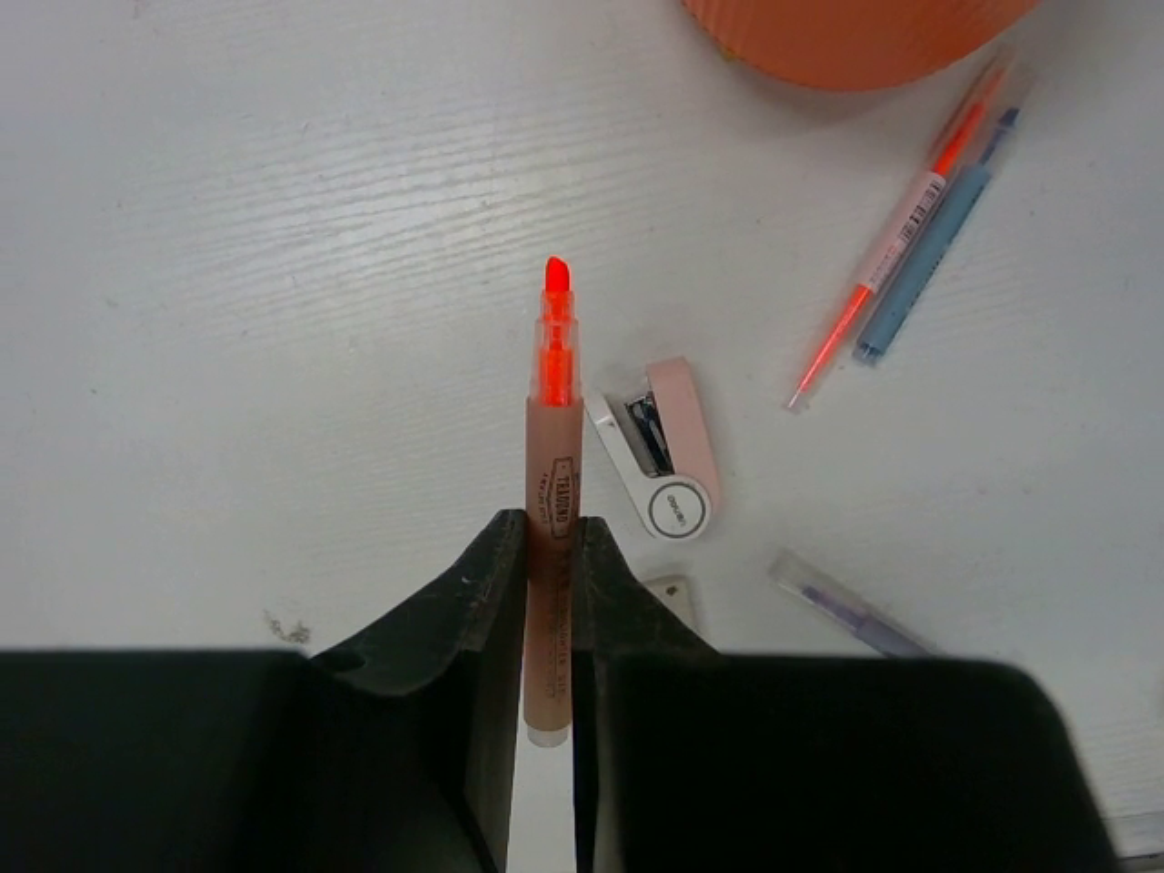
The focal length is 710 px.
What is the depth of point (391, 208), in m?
0.28
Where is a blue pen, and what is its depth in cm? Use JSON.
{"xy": [972, 180], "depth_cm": 26.3}
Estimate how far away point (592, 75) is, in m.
0.27
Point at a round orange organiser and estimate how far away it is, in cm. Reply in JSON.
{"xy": [822, 44], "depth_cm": 21.5}
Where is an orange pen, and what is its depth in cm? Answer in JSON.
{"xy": [915, 208], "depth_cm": 26.5}
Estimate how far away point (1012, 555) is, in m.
0.28
